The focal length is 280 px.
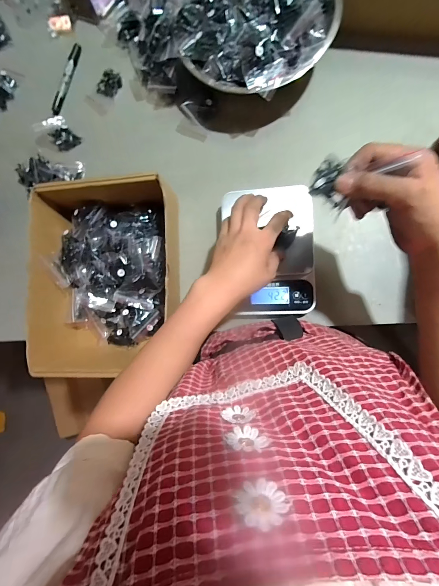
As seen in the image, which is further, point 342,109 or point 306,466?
point 342,109

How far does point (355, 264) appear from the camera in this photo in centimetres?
46.9

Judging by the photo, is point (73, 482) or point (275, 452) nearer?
point (275, 452)

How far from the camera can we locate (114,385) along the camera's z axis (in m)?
0.332

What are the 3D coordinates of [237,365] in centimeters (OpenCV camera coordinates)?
(1.9, 7.6, 29.8)

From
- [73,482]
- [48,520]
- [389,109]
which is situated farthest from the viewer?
[389,109]

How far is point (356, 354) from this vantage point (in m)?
0.269

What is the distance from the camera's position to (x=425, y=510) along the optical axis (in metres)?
0.149

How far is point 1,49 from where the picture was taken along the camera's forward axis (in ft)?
1.846

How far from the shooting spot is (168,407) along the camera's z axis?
0.822ft

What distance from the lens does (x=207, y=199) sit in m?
0.527

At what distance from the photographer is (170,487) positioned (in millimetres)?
167

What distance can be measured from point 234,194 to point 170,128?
186 millimetres

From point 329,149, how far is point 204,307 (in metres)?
0.389

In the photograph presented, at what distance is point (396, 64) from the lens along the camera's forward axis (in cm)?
43.3

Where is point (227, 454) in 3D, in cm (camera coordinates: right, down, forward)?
(0.5, 10.4, 18.3)

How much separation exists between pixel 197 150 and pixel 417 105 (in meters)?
0.360

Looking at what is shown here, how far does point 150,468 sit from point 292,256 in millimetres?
346

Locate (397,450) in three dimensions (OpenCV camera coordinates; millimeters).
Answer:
(109, 96, 174)

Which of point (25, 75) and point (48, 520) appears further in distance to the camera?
point (25, 75)

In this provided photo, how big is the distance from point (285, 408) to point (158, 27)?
0.569 m

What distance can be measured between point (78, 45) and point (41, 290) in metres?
0.474

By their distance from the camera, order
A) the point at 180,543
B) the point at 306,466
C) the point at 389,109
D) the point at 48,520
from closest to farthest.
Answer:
the point at 180,543, the point at 306,466, the point at 48,520, the point at 389,109
